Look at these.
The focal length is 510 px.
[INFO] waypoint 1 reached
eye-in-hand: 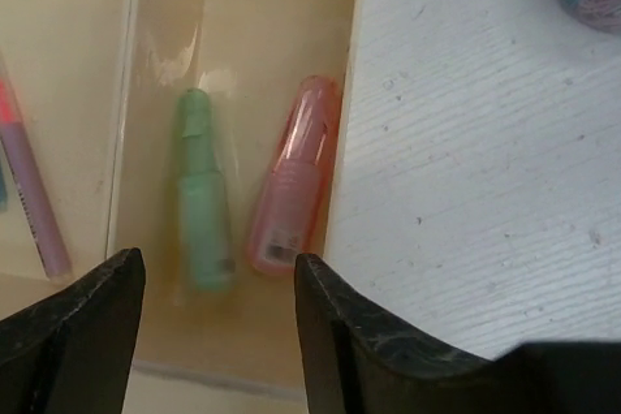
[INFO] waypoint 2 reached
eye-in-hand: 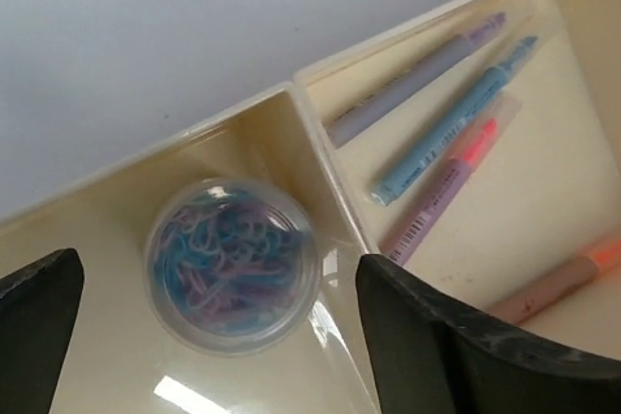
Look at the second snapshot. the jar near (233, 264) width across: 5.7 cm.
